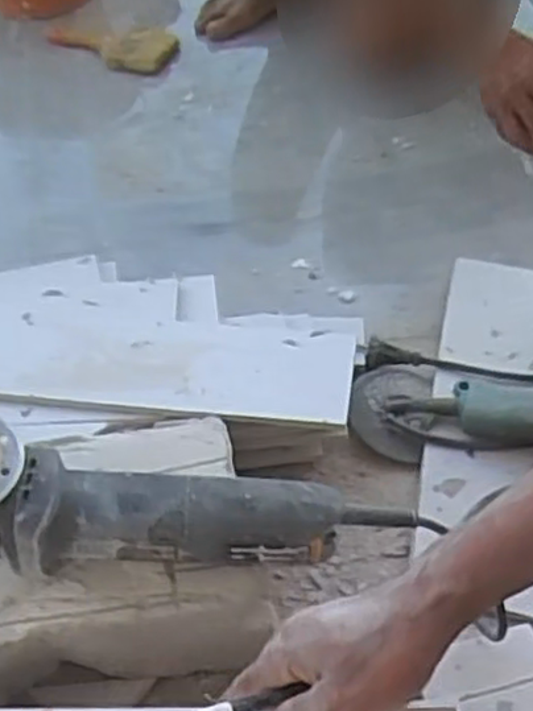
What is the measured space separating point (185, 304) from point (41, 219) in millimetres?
298

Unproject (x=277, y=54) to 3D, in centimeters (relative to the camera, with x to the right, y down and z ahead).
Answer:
(1.6, -45.4, 132.0)

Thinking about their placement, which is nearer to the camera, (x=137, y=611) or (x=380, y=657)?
(x=380, y=657)

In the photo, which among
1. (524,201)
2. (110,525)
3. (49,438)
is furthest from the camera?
(524,201)

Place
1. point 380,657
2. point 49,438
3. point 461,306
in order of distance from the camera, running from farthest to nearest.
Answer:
point 461,306 > point 49,438 > point 380,657

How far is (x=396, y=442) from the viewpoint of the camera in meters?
0.747

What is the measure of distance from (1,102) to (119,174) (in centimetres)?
26.9

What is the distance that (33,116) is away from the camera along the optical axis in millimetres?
1197

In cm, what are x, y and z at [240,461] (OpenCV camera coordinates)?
(-2.2, 9.0, 73.1)

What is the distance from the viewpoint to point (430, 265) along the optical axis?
36.52 inches

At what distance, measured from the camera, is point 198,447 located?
638 millimetres

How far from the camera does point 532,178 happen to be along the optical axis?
1040mm

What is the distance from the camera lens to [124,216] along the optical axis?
99.9 cm

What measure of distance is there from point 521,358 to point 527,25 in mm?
773

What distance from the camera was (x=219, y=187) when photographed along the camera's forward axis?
1.036 metres

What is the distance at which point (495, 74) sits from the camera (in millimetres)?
944

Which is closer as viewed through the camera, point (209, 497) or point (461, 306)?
point (209, 497)

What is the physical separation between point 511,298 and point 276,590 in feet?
1.282

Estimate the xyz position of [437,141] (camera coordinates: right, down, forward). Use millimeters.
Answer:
(208, -261, 1079)

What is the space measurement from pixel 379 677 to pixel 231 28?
1.044 m

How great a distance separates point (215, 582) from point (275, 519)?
67 millimetres

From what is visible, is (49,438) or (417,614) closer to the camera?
(417,614)

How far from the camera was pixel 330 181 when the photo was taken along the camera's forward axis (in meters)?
1.037
